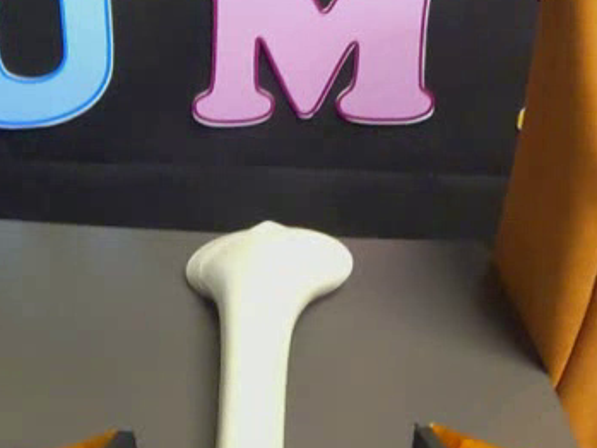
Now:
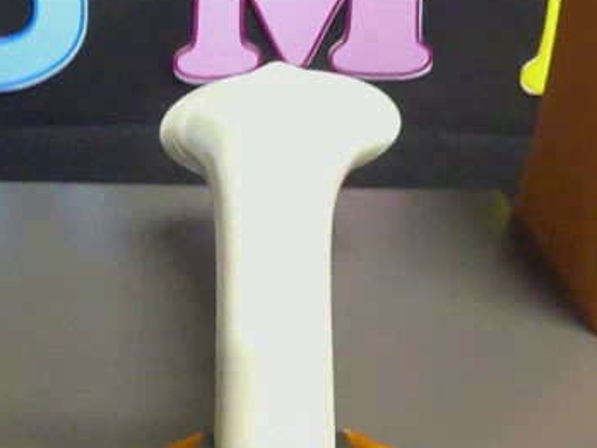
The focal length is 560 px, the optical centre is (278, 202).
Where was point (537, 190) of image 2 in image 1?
[507, 244]
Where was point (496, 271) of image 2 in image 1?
[468, 314]
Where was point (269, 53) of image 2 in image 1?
[281, 100]
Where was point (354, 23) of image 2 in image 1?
[361, 71]
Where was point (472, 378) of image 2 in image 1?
[430, 408]
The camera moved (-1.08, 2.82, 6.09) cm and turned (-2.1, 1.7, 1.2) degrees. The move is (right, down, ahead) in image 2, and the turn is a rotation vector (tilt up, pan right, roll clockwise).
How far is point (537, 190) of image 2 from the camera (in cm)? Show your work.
Match in image 1: (507, 244)
Lens distortion: too large to triangulate
Estimated depth ~ 35.0 cm
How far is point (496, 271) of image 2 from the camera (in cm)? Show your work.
Match in image 1: (468, 314)
Lens distortion: too large to triangulate
Estimated depth ~ 32.9 cm
